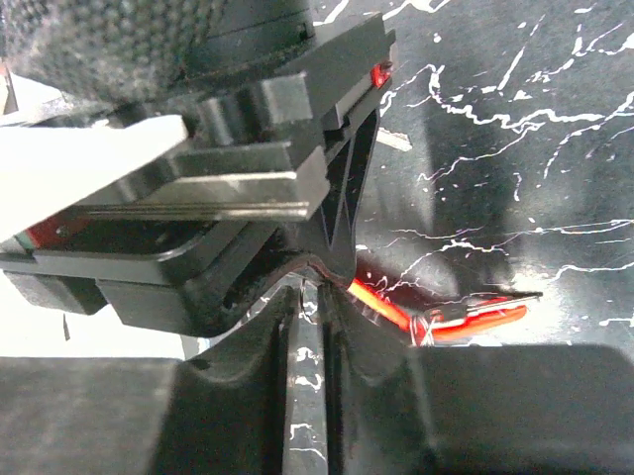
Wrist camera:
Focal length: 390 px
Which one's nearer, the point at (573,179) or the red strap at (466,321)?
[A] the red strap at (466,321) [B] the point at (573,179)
[B]
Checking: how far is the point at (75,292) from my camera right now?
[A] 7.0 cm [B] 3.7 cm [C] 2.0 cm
[A]
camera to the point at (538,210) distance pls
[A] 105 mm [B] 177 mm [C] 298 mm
[B]
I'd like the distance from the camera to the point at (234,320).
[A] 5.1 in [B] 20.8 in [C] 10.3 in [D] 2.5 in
[D]
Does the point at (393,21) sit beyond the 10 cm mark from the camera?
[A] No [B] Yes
[B]
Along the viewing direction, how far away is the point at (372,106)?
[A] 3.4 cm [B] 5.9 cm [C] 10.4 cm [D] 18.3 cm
[C]
